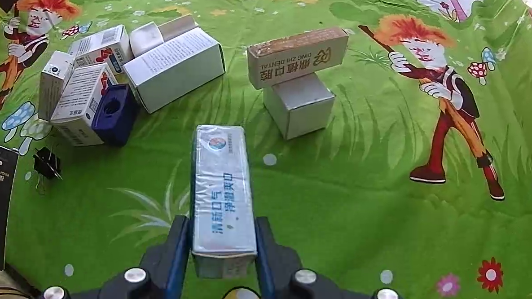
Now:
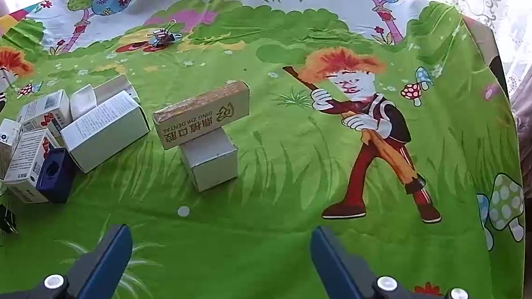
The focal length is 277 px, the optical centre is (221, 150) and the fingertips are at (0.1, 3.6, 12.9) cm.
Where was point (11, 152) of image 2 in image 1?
[62, 88]
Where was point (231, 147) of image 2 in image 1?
[329, 93]
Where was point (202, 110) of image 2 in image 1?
[303, 51]
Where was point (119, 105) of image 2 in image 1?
[195, 41]
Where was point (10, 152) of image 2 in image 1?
[61, 87]
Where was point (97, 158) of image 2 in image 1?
[165, 97]
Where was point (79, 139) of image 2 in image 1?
[147, 74]
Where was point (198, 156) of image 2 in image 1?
[293, 100]
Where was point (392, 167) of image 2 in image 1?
[465, 139]
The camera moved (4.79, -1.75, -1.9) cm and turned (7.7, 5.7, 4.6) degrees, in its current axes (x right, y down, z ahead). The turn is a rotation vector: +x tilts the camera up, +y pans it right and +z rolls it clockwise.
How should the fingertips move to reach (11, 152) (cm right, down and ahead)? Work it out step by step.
Same point in image 1: (62, 88)
Lens distortion: too large to triangulate
Depth ~ 22.3 cm
Right of the camera ~ -21.5 cm
Down from the camera ~ 0.2 cm
Offset = (right, down, depth) - fingertips = (-21.5, 0.2, 22.3) - (0.1, 3.6, 12.9) = (-21.6, -3.4, 9.4) cm
Is that point where the fingertips would close? no
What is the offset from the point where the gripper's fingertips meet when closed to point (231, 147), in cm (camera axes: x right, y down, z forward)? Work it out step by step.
Same point in image 1: (329, 93)
Lens distortion: too large to triangulate
Depth ~ 21.7 cm
Right of the camera = (x - centre x) * depth / focal length = (231 - 221) * 21.7 / 277 = 0.8 cm
Down from the camera = (y - centre y) * depth / focal length = (147 - 150) * 21.7 / 277 = -0.2 cm
Offset = (right, down, depth) - fingertips = (0.8, -0.2, 21.7) - (0.1, 3.6, 12.9) = (0.7, -3.8, 8.8) cm
Is that point where the fingertips would close? no
